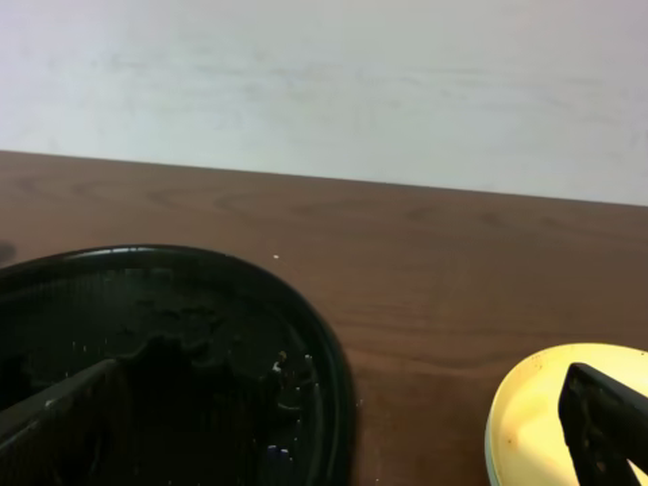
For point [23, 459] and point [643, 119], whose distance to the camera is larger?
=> Point [643, 119].
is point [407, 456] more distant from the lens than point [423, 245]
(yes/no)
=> No.
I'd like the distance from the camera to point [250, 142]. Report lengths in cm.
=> 61.8 cm.
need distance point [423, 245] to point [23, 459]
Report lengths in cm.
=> 42.8 cm.
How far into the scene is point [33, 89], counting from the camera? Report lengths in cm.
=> 64.0 cm.
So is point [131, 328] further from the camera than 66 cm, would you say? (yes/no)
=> No.
